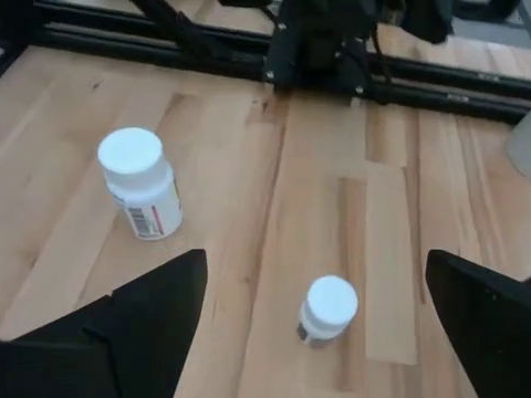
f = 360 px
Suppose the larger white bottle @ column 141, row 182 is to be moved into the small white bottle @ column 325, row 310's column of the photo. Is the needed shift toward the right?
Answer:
yes
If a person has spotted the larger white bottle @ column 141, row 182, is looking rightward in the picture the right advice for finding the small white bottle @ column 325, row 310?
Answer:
yes
